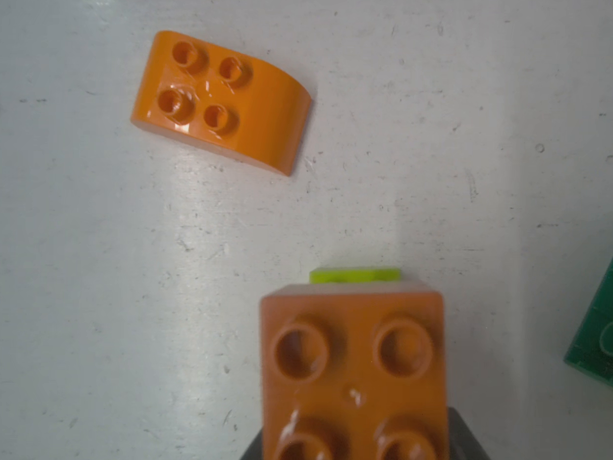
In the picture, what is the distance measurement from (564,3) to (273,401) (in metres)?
0.177

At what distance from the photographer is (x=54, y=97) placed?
14.4 centimetres

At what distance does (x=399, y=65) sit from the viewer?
133mm

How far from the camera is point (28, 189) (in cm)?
14.3

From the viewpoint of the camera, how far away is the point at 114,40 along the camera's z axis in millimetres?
144

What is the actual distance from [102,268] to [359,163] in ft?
0.363

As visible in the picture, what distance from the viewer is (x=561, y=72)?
0.418 ft

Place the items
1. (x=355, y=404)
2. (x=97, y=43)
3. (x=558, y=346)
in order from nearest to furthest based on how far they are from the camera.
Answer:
(x=355, y=404), (x=558, y=346), (x=97, y=43)

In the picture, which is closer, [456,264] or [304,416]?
[304,416]

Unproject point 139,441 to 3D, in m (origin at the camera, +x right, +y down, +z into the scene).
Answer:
(-0.065, 0.078, 0.135)

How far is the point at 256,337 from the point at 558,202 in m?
0.132

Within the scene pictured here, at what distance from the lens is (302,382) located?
0.061 meters

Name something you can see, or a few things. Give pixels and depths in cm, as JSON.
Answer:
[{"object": "square orange brick", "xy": [351, 378], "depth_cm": 6.1}, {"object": "curved orange brick", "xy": [221, 100], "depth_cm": 12.2}]

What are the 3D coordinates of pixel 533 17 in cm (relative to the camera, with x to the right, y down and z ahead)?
(9.4, -8.2, 13.0)

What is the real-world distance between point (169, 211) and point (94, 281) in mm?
39

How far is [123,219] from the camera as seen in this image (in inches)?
5.49

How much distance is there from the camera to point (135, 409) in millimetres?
135
